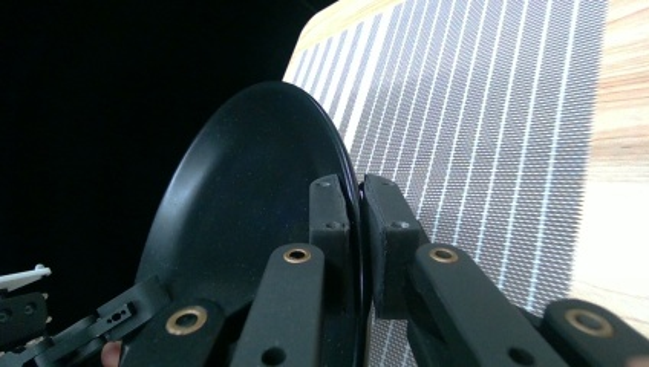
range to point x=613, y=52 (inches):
5.8
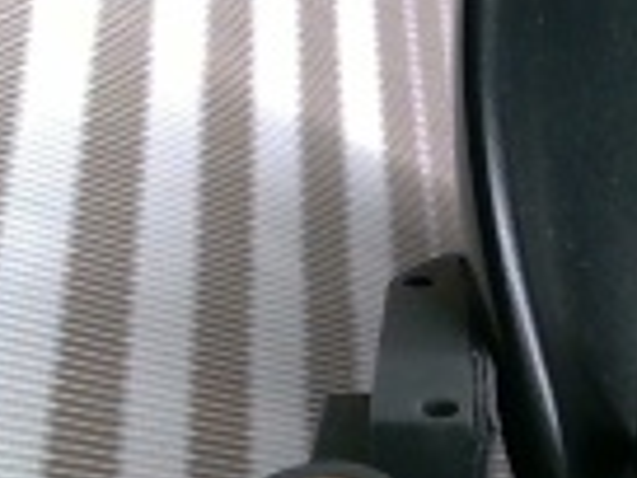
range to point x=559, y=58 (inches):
5.9
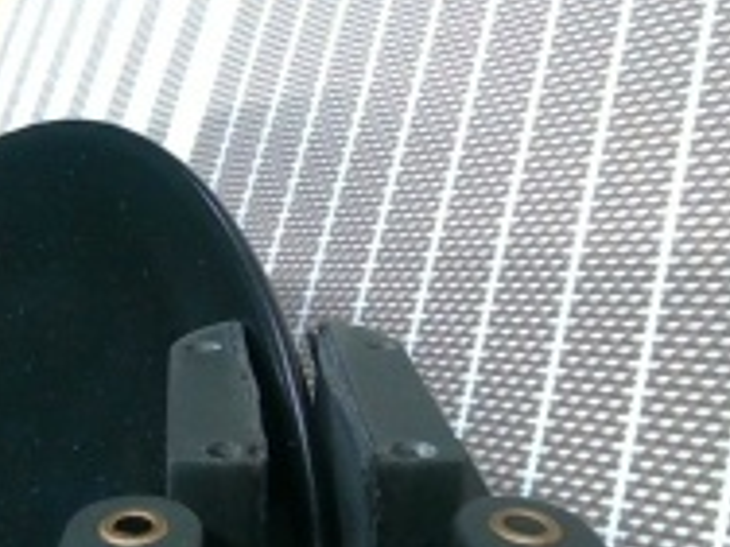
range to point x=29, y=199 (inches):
7.7
